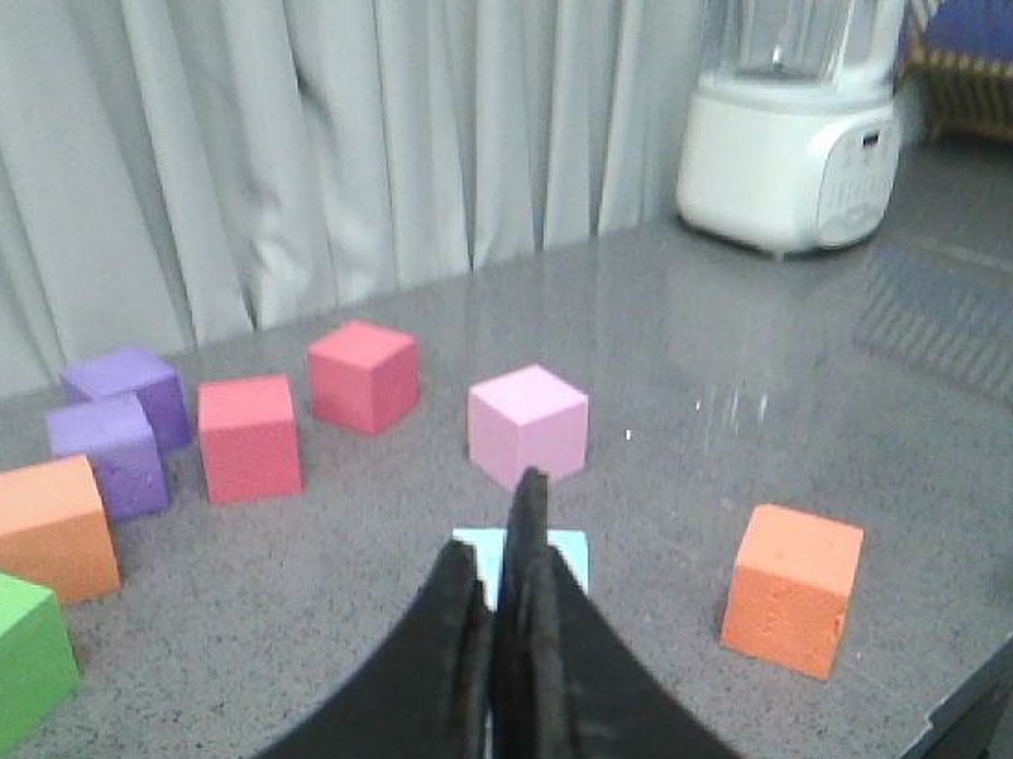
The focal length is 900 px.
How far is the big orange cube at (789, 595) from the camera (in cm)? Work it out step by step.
Real size ≈ 8.5 cm
Opposite edges: (773, 662), (810, 514)
Size in pixels = √((810 − 773)² + (662 − 514)²) = 153 px
Depth = focal length × real size ÷ size in pixels = 900 × 8.5 ÷ 153 = 50.0 cm
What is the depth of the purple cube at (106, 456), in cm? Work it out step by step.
Real size ≈ 8.0 cm
Opposite edges: (93, 402), (122, 518)
Size in pixels = √((122 − 93)² + (518 − 402)²) = 120 px
Depth = focal length × real size ÷ size in pixels = 900 × 8.0 ÷ 120 = 60.0 cm
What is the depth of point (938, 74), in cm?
144.1
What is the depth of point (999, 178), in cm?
134.9
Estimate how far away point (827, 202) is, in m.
1.002
